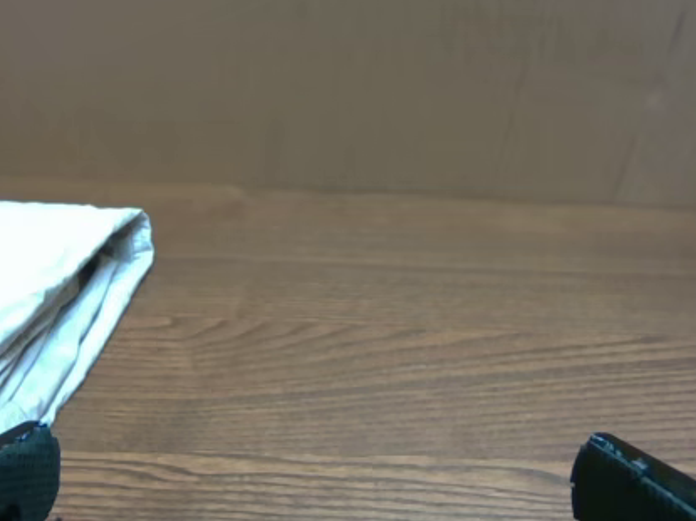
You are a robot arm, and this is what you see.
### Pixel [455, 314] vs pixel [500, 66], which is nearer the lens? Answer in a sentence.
Out of pixel [455, 314] and pixel [500, 66], closest to the camera is pixel [455, 314].

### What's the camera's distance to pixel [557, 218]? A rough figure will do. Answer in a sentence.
Judging by eye, pixel [557, 218] is 61 cm from the camera.

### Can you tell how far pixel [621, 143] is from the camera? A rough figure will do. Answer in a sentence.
In camera coordinates, pixel [621, 143] has a depth of 61 cm.

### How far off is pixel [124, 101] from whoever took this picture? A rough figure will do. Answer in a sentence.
From where the picture was taken, pixel [124, 101] is about 55 cm away.

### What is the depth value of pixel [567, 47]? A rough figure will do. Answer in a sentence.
Judging by eye, pixel [567, 47] is 55 cm from the camera.

